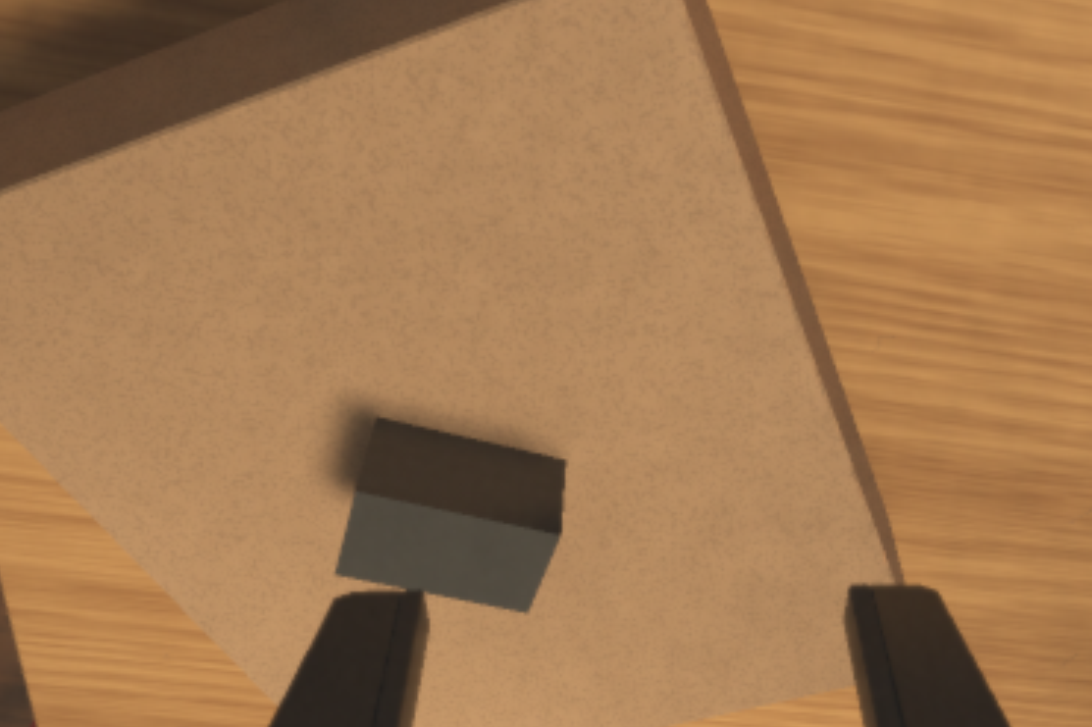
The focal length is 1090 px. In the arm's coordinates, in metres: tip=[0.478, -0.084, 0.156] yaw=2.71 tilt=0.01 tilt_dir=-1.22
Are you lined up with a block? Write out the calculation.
Block: at (454, 516)
Spot straight below the gripper: (633, 34)
Gap right in the image: about -0.037 m
Gap up in the image: about -0.096 m
Image right, in the arm's axes = (cos(yaw), sin(yaw)) = (cos(2.71), sin(2.71)) = (-0.908, 0.418)
Image up, in the arm's axes = (-sin(yaw), cos(yaw)) = (-0.418, -0.908)
Move = gap right * image right + gap up * image up = -0.037 * (-0.908, 0.418) + (-0.096) * (-0.418, -0.908) = (0.074, 0.072) m
Target = tip + move = (0.478, -0.084) + (0.074, 0.072) = (0.552, -0.012) m
Length of the move = sqrt(0.074^2 + 0.072^2) = 0.103 m
Lined up (within 0.02 m)? 0.103 >= 0.02, so no
